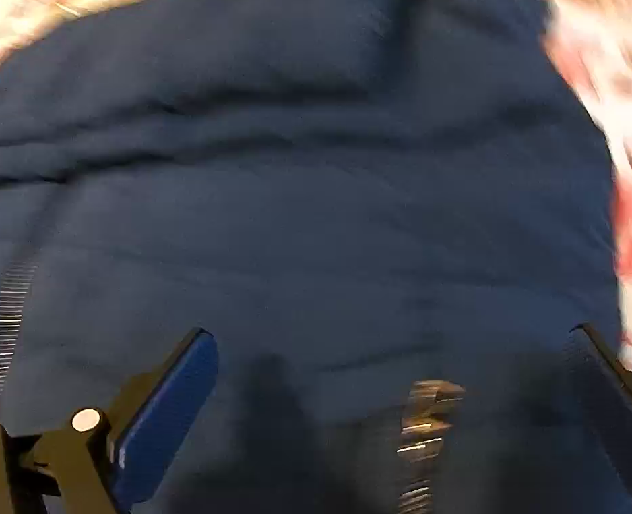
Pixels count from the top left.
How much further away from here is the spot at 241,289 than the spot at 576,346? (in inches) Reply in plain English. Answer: Depth-wise, the spot at 241,289 exceeds the spot at 576,346 by 2.1 inches.
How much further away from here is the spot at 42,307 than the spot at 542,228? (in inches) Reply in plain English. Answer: Depth-wise, the spot at 42,307 exceeds the spot at 542,228 by 1.3 inches.
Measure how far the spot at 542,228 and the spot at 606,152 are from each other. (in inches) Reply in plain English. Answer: The spot at 606,152 lies at a distance from the spot at 542,228 of about 2.3 inches.
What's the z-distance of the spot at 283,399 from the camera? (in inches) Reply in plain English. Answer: The distance from the camera to the spot at 283,399 is 4.9 inches.
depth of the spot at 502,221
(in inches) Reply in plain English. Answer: The camera sees the spot at 502,221 at a depth of 5.0 inches.
